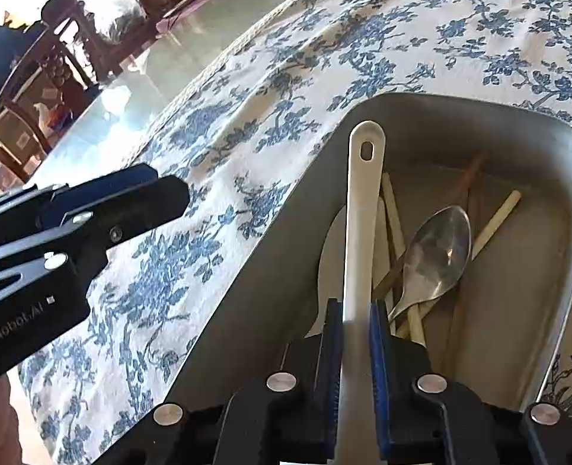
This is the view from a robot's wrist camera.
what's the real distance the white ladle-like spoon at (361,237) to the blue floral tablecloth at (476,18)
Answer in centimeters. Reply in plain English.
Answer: Going straight from the white ladle-like spoon at (361,237) to the blue floral tablecloth at (476,18) covers 29.5 centimeters.
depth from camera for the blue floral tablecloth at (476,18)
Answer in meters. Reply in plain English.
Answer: The distance between the lens and the blue floral tablecloth at (476,18) is 0.271 meters.
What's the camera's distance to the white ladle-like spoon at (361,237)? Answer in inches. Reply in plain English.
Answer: The z-distance from the camera to the white ladle-like spoon at (361,237) is 5.0 inches.
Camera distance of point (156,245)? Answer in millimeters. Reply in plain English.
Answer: Point (156,245) has a depth from the camera of 278 millimeters.
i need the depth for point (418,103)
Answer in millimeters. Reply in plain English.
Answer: In camera coordinates, point (418,103) has a depth of 167 millimeters.
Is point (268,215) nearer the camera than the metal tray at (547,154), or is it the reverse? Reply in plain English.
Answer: Of the two, point (268,215) and the metal tray at (547,154), the one nearest the camera is the metal tray at (547,154).
